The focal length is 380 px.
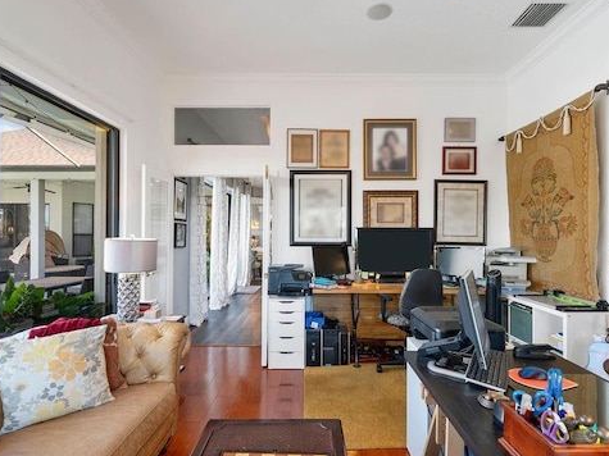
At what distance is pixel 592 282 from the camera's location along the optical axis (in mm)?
2925

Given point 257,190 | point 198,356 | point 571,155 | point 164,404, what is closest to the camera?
point 164,404

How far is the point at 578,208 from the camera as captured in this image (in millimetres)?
3096

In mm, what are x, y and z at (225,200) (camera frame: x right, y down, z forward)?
(-1391, -480, 6693)

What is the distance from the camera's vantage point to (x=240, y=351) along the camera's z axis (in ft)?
14.1

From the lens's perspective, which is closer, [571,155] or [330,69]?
[571,155]

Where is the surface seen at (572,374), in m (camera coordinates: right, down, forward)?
(1.07, 0.59, 1.48)

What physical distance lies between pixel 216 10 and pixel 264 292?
2.62 m

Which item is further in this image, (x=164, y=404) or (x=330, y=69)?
(x=330, y=69)

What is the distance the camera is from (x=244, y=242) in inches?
328

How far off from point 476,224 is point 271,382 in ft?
9.37

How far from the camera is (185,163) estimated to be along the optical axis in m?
4.54

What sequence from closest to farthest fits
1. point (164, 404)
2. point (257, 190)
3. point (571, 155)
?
point (164, 404), point (571, 155), point (257, 190)

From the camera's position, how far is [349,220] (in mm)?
4378

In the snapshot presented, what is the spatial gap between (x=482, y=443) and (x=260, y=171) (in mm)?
3796

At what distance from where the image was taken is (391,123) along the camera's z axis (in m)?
4.38

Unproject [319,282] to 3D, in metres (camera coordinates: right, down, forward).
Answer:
(0.17, 0.58, 4.01)

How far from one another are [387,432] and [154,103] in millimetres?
3948

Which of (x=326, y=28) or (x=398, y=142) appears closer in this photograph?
(x=326, y=28)

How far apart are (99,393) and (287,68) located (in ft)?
11.8

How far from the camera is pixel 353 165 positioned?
4.40 meters

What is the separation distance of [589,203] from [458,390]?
246 centimetres

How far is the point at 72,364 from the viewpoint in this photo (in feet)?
6.20
